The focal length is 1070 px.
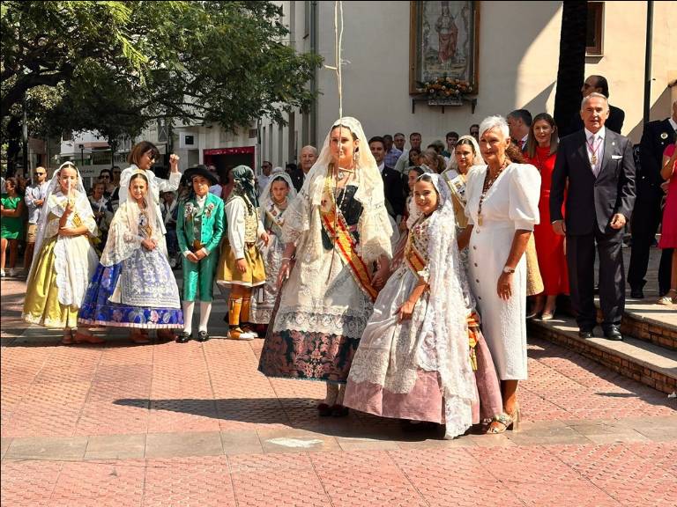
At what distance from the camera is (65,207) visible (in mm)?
10859

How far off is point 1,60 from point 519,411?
1108 cm

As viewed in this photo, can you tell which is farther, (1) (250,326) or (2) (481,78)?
(2) (481,78)

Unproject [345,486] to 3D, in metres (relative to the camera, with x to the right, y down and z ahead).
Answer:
(0.04, 1.21, 5.59)

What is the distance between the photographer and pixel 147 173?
10836 millimetres

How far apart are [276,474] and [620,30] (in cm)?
1774

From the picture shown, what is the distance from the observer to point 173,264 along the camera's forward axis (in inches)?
796

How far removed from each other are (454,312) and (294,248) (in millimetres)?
1281

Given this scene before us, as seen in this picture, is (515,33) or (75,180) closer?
(75,180)

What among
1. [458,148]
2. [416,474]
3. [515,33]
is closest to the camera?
[416,474]

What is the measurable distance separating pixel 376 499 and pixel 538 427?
6.43ft

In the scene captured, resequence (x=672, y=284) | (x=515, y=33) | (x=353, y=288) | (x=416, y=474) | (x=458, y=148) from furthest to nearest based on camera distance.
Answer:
(x=515, y=33) > (x=672, y=284) > (x=458, y=148) > (x=353, y=288) > (x=416, y=474)

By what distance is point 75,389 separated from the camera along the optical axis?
27.3 ft

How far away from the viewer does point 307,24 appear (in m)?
26.0

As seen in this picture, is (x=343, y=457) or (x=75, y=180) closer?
(x=343, y=457)

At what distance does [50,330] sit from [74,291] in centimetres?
132

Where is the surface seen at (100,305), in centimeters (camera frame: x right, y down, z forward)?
(-235, 52, 1064)

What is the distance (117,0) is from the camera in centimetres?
1394

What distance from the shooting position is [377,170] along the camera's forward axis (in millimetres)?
7422

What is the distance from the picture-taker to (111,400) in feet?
25.9

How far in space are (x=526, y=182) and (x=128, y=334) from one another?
6.15 m

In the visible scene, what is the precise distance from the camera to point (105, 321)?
1060 centimetres

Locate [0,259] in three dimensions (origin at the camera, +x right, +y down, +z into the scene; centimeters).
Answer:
(-584, 10, 1856)
